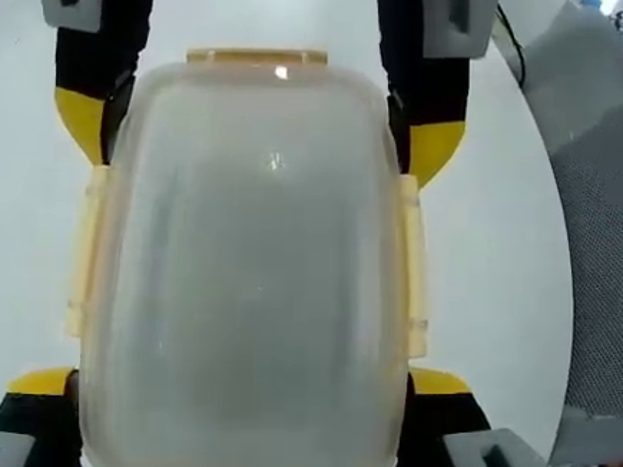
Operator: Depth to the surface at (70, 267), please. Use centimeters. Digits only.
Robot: 14.1
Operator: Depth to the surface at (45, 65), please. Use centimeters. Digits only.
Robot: 17.9
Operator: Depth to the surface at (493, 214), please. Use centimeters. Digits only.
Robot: 19.5
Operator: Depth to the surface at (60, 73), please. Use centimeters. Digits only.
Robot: 6.2
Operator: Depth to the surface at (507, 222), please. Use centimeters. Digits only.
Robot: 19.6
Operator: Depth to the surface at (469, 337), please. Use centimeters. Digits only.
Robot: 16.7
